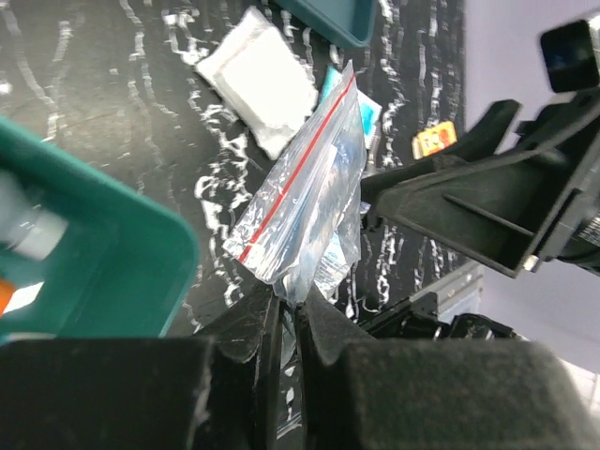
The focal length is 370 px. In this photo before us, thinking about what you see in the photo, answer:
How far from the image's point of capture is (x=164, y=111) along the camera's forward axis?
0.290 m

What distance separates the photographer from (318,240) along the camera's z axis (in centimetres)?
13.4

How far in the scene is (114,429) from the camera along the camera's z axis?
0.093ft

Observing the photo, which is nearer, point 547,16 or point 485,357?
point 485,357

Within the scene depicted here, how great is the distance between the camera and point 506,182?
19.0 centimetres

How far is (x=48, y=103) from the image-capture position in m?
0.238

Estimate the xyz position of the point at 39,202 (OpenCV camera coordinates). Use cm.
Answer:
(-15.9, -1.6, 22.8)

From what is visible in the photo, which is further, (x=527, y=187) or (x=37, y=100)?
(x=37, y=100)

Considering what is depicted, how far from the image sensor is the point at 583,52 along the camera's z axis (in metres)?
0.213

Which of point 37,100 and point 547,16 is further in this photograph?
point 547,16

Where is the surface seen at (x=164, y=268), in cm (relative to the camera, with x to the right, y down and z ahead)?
(-6.9, 2.2, 19.8)

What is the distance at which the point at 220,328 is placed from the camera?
0.275 feet

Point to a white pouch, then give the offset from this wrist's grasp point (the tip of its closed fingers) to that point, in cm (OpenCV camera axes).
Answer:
(258, 80), offset (-2.9, -15.1, 17.8)

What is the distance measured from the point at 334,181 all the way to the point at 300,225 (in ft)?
0.076

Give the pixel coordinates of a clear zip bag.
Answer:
(300, 206)

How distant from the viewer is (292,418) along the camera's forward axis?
1.368ft

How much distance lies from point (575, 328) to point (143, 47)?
30.62 inches

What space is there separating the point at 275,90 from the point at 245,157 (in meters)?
0.067

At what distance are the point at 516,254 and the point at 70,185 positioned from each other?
24.0cm
